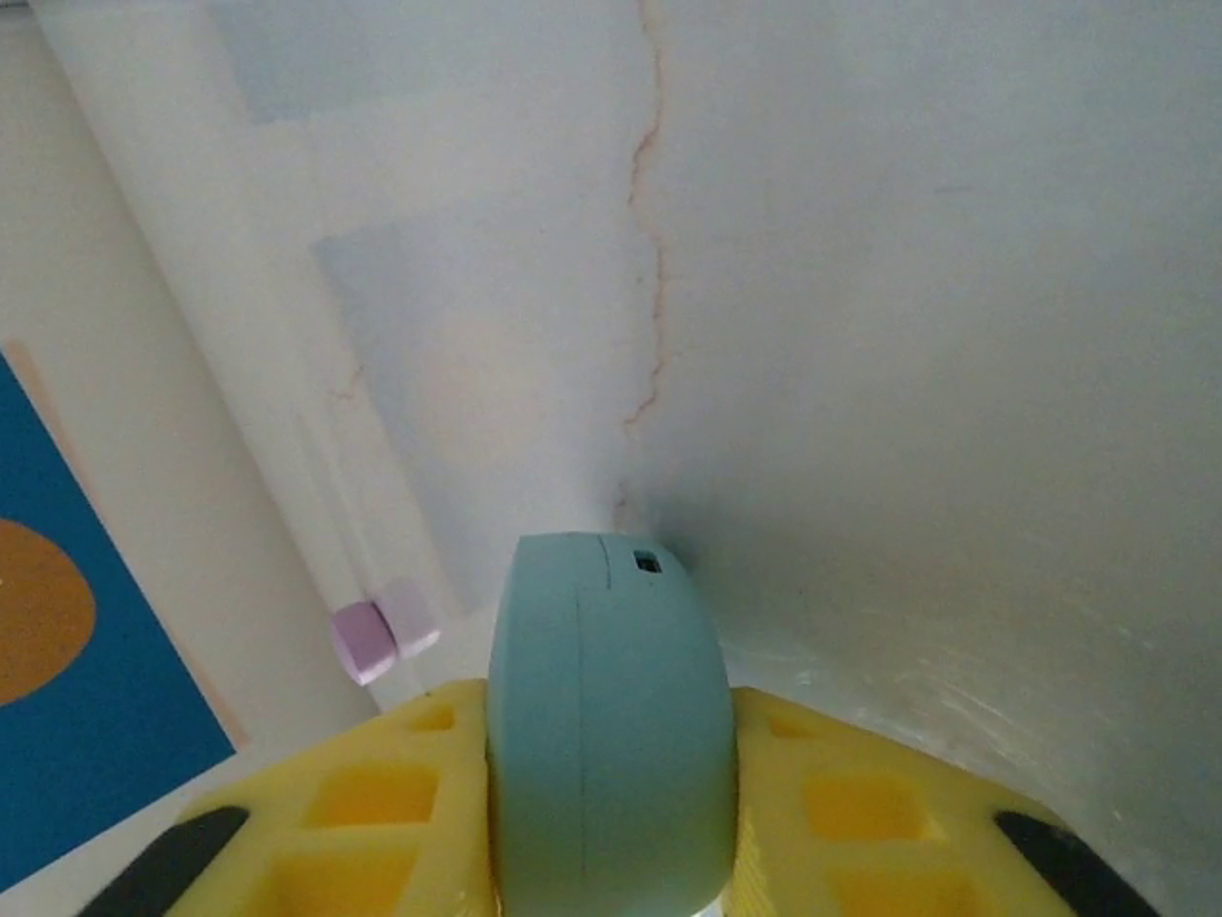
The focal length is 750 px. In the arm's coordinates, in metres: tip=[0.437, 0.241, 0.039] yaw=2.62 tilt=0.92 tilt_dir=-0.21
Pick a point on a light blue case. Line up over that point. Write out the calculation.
Light blue case: pixel (608, 692)
Where the gripper would land: (756, 627)
Offset right in the image ≈ 0.004 m
Offset up in the image ≈ 0.016 m (as if seen from straight overhead; perspective puts the point's pixel below the landing spot)
Image right, in the arm's axes = (cos(yaw), sin(yaw)) = (cos(2.62), sin(2.62)) = (-0.867, 0.498)
Image up, in the arm's axes = (-sin(yaw), cos(yaw)) = (-0.498, -0.867)
Move = offset right × image right + offset up × image up = 0.004 × (-0.867, 0.498) + 0.016 × (-0.498, -0.867) = (-0.011, -0.012) m
New position = tip + move = (0.437, 0.241) + (-0.011, -0.012) = (0.426, 0.229) m
Distance to move = √((-0.011)² + (-0.012)²) = 0.016 m
Lined up already (within 0.02 m)? 0.016 < 0.02, so yes
